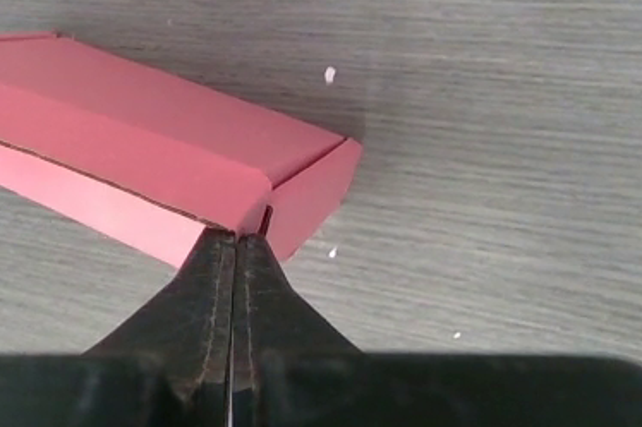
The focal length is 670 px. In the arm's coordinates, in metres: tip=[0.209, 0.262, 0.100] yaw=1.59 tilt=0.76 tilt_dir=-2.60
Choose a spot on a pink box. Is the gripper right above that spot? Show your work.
Pink box: pixel (124, 146)
Where the gripper would land: (292, 206)
Error right in the picture: about -0.035 m
Error up in the picture: about 0.019 m
Picture right, in the arm's axes = (cos(yaw), sin(yaw)) = (cos(1.59), sin(1.59)) = (-0.019, 1.000)
Picture up, in the arm's axes = (-sin(yaw), cos(yaw)) = (-1.000, -0.019)
Move = error right * picture right + error up * picture up = -0.035 * (-0.019, 1.000) + 0.019 * (-1.000, -0.019) = (-0.018, -0.035) m
New position = tip + move = (0.209, 0.262) + (-0.018, -0.035) = (0.191, 0.227) m
Distance to move = sqrt((-0.018)^2 + (-0.035)^2) = 0.039 m
Lined up (within 0.02 m)? 0.039 >= 0.02, so no
